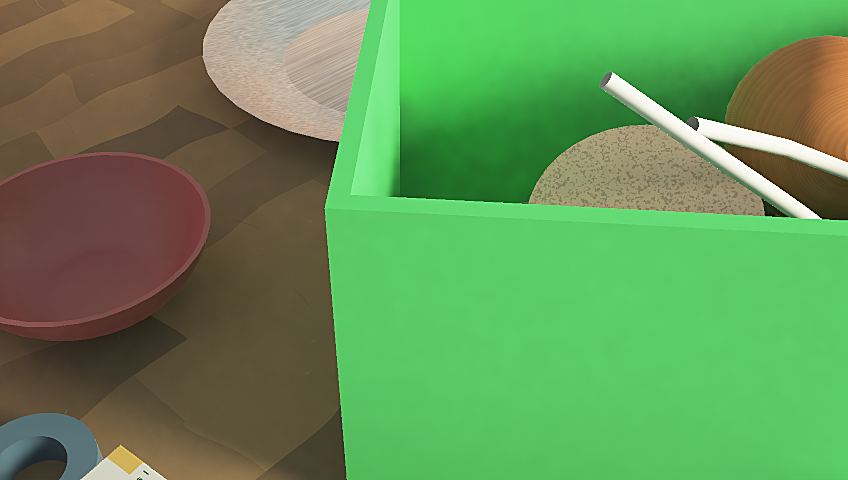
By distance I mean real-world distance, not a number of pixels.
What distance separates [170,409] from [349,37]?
353mm

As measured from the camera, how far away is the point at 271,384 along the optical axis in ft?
1.419

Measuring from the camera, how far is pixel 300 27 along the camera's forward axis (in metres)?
0.681

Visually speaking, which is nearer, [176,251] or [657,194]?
[657,194]

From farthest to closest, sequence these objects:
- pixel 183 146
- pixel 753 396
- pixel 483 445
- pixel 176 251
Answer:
pixel 183 146 → pixel 176 251 → pixel 483 445 → pixel 753 396

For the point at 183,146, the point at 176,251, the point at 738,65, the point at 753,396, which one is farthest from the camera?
the point at 183,146

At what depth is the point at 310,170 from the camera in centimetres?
55.8

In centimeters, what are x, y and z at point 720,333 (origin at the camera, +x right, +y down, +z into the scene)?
(10.2, 3.2, 29.9)

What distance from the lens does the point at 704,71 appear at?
0.449 meters

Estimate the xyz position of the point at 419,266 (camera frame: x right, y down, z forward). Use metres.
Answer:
(-0.001, 0.009, 0.286)

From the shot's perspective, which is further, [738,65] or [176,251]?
[176,251]

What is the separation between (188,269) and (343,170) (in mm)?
179

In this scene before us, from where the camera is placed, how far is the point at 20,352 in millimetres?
445

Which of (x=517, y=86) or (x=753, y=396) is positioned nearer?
(x=753, y=396)

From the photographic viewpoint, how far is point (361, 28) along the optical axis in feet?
2.244

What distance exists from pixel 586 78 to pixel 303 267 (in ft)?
0.613

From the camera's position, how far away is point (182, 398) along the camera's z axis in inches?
16.75

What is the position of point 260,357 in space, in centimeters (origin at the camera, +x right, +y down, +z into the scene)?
(-8.3, 6.0, 44.5)

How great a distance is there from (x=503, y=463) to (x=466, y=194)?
0.195 m

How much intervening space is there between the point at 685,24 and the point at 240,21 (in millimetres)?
359

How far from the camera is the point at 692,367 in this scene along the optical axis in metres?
0.312

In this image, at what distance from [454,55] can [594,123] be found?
3.41 inches

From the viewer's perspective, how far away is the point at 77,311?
0.461 m
